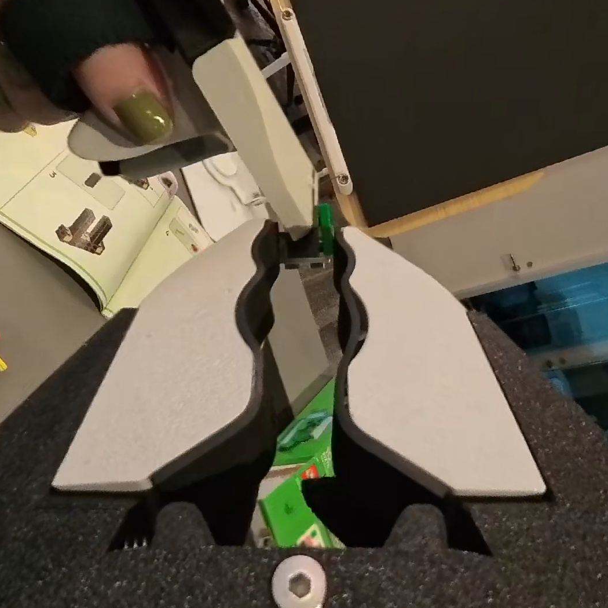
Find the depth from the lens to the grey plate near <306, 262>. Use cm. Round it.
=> 14
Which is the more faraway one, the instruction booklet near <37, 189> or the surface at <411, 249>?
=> surface at <411, 249>
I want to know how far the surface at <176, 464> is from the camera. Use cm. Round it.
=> 7
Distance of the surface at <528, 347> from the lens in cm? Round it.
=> 398
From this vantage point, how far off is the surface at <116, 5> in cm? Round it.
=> 11
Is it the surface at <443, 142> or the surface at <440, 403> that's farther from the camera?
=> surface at <443, 142>
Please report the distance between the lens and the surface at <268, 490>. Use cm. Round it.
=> 48
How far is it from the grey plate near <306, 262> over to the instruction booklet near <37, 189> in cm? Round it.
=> 31
